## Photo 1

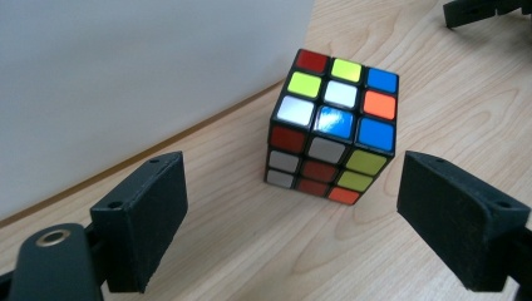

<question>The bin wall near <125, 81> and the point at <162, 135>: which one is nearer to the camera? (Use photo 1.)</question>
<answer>The bin wall near <125, 81>, I think.</answer>
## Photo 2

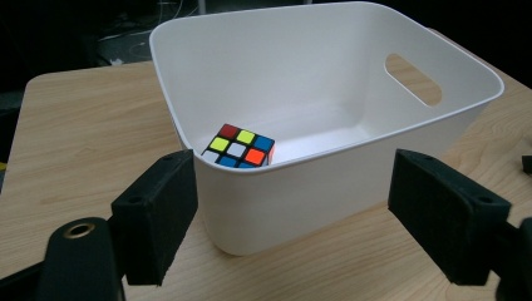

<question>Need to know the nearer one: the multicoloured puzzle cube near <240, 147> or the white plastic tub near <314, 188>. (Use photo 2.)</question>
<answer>That's the white plastic tub.</answer>
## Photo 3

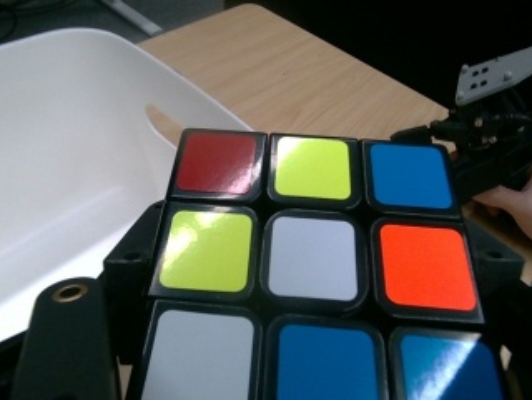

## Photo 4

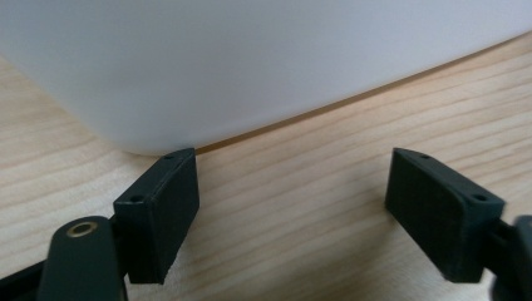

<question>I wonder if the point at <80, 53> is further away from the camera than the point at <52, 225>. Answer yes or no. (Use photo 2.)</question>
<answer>yes</answer>
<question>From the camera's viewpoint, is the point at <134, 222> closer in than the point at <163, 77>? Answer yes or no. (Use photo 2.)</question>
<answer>yes</answer>
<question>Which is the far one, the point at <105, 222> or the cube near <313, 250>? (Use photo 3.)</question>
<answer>The point at <105, 222> is more distant.</answer>
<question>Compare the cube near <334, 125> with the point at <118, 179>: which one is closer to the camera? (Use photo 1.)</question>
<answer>The nearer one is the cube near <334, 125>.</answer>
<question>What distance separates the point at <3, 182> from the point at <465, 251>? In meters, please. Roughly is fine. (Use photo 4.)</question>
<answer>It comes to 0.16 meters.</answer>
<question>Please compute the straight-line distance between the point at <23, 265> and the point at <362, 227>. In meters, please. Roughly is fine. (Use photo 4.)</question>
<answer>Looks like 0.12 meters.</answer>
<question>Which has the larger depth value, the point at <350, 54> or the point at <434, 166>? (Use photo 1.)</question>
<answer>The point at <350, 54> lies farther out.</answer>
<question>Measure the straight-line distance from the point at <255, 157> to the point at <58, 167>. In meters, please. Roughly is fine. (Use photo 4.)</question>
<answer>Around 0.08 meters.</answer>
